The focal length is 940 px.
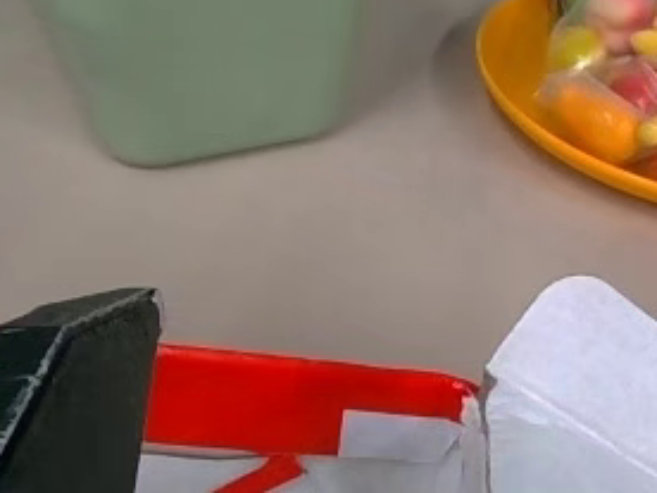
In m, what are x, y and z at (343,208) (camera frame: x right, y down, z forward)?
(0.006, -0.014, 0.348)

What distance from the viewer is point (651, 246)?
0.34 meters

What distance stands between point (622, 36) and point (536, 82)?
1.88 inches

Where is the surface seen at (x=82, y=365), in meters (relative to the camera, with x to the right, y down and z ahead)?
(-0.020, 0.010, 0.078)

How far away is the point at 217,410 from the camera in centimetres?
16.9

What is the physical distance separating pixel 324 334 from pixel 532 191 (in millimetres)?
118

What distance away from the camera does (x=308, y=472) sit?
0.18 metres

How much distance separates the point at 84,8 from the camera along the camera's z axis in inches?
11.84

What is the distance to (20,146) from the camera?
36.3 cm

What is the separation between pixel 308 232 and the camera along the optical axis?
13.15 inches

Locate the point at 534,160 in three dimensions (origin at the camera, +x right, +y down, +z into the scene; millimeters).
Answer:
(84, -35, 380)

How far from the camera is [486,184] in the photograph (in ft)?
1.20

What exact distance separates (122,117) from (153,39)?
0.098 feet

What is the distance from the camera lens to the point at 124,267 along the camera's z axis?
31.3 cm

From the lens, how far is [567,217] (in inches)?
13.80

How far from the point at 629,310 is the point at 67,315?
106 millimetres

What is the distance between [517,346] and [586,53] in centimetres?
24.4
